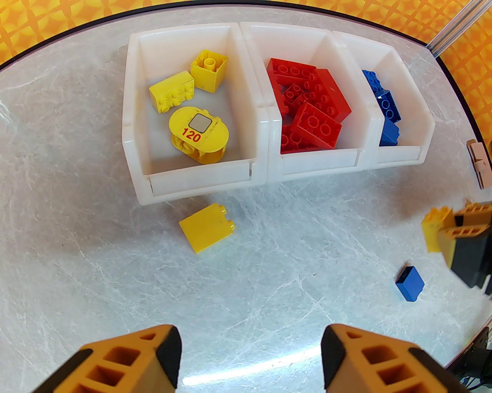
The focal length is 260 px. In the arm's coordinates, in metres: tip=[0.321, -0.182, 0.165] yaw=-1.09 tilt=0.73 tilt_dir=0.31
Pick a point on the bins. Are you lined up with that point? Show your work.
Bins: at (315, 162)
Going straight down, the gripper lands at: (207, 290)
Offset right in the image ≈ 0.100 m
Offset up in the image ≈ 0.121 m
Image right, in the arm's axes = (cos(yaw), sin(yaw)) = (cos(-1.09), sin(-1.09)) = (0.462, -0.887)
Image up, in the arm's axes = (-sin(yaw), cos(yaw)) = (0.887, 0.462)
Move = offset right × image right + offset up × image up = 0.100 × (0.462, -0.887) + 0.121 × (0.887, 0.462) = (0.154, -0.033) m
Target = tip + move = (0.321, -0.182) + (0.154, -0.033) = (0.475, -0.215) m
Length of the move = √(0.154² + (-0.033)²) = 0.157 m
Lined up (within 0.02 m)? 0.157 ≥ 0.02, so no
